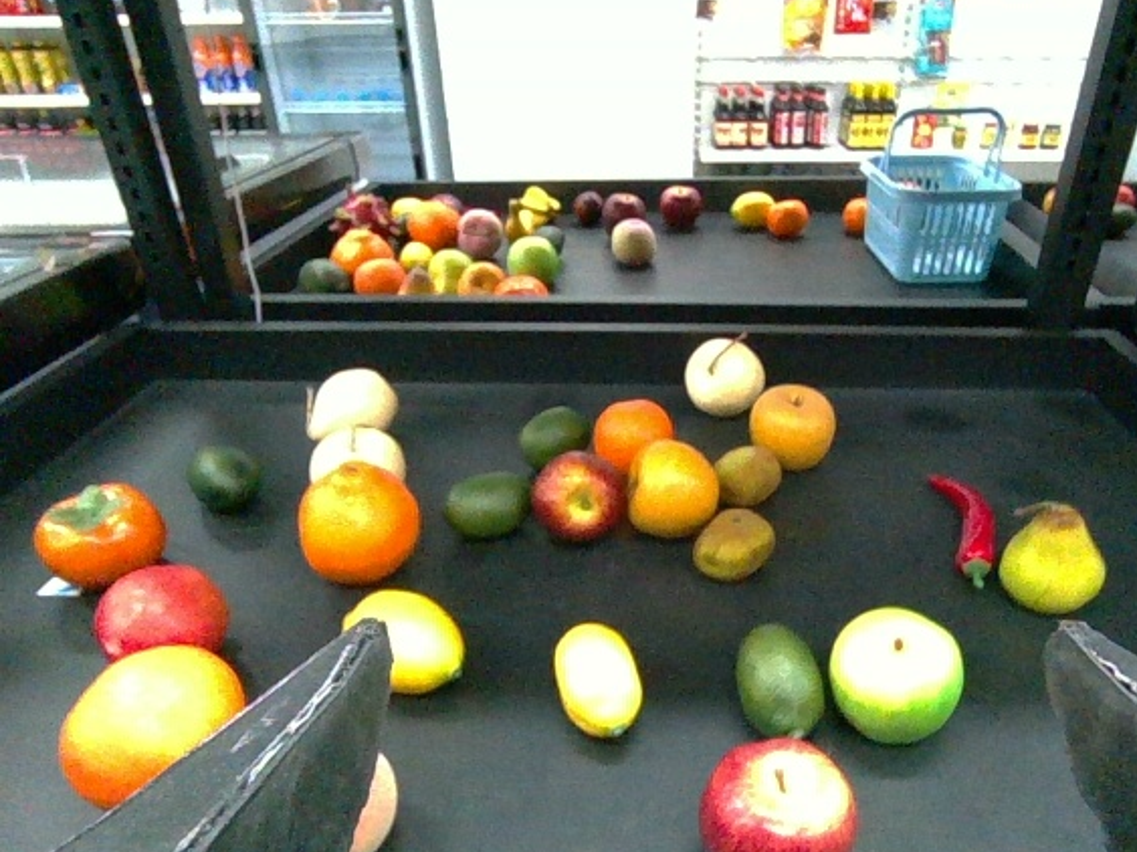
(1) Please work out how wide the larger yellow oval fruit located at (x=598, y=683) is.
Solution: Approx. 5.7 centimetres.
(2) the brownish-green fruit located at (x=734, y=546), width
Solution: Approx. 7.5 centimetres.
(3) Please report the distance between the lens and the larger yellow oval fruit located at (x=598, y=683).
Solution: Approx. 55.9 centimetres.
